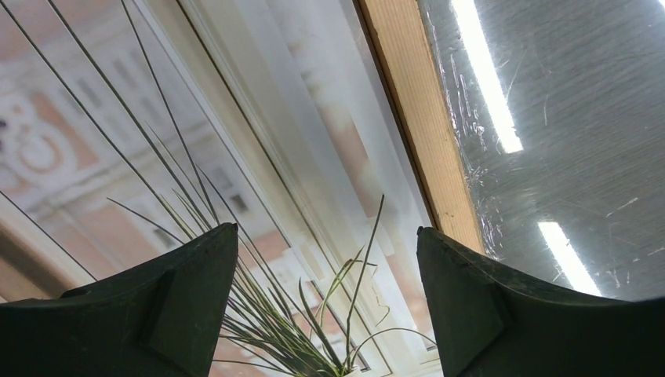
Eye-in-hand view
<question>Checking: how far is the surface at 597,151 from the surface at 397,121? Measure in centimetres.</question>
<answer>10.3</answer>
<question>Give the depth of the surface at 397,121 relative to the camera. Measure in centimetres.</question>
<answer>14.4</answer>
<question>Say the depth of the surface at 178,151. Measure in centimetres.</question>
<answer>14.3</answer>
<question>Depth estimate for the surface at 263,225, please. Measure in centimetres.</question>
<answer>16.4</answer>
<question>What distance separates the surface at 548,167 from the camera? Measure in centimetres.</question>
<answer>16.5</answer>
